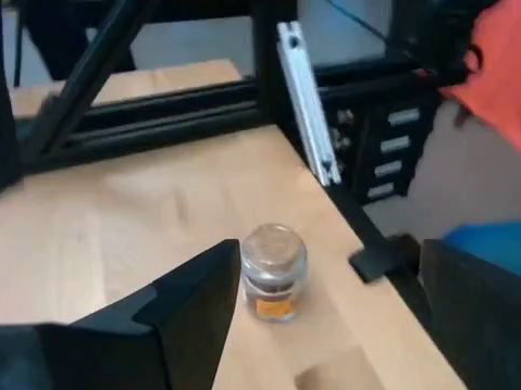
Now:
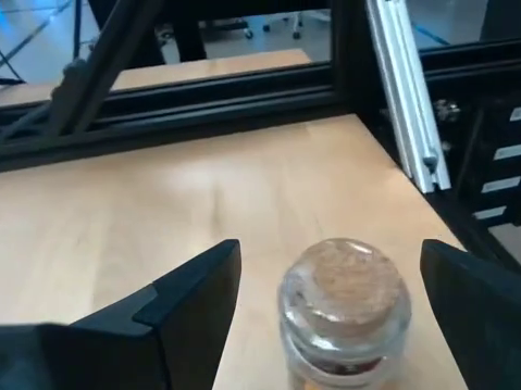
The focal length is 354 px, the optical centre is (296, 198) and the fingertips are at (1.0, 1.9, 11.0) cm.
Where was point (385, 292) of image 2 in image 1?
[293, 248]
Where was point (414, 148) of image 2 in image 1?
[315, 153]
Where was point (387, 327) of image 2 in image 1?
[296, 264]
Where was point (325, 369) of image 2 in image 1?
[266, 291]
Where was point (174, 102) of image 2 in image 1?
[131, 118]
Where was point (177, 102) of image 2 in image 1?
[134, 118]
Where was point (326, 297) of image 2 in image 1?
[264, 253]
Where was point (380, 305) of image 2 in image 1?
[291, 254]
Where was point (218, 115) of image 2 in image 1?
[171, 131]
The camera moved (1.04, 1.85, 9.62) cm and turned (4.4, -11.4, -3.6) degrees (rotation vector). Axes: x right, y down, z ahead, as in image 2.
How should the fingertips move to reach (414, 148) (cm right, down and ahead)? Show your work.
Match in image 1: (315, 153)
Lens distortion: small
With the camera's turn undone = (315, 153) rotated by (-4.4, 11.4, 3.6) degrees = (389, 183)
Parallax in y = 183 - 148 = 35 px
Pixels from centre = 183 - 198 = -15 px
Depth = (focal length · move down - pixels from centre · move ahead) / parallax = (354 · 1.85 - (-15) · 9.62) / 35 = (654.9 - (-144.3)) / 35 = 799.2 / 35 = 22.8 cm
Right of the camera = (x - centre x) · depth / focal length = (414 - 296) · 22.8 / 354 = 7.6 cm
Down from the camera = (y - centre y) · depth / focal length = (148 - 198) · 22.8 / 354 = -3.2 cm
From the fingertips = (right, down, depth) - fingertips = (7.6, -3.2, 22.8) - (1.0, 1.9, 11.0) = (6.6, -5.1, 11.8) cm
Between the fingers? no
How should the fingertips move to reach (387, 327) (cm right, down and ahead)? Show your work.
Match in image 1: (296, 264)
Lens distortion: small
With the camera's turn undone = (296, 264) rotated by (-4.4, 11.4, 3.6) degrees = (363, 296)
Parallax in y = 296 - 327 = -31 px
Pixels from centre = 296 - 198 = 98 px
Depth = (focal length · move down - pixels from centre · move ahead) / parallax = (354 · 1.85 - 98 · 9.62) / (-31) = (654.9 - 942.76) / (-31) = -287.86 / (-31) = 9.3 cm
Right of the camera = (x - centre x) · depth / focal length = (387 - 296) · 9.3 / 354 = 2.4 cm
Down from the camera = (y - centre y) · depth / focal length = (327 - 198) · 9.3 / 354 = 3.4 cm
From the fingertips = (right, down, depth) - fingertips = (2.4, 3.4, 9.3) - (1.0, 1.9, 11.0) = (1.4, 1.5, -1.7) cm
Between the fingers? yes
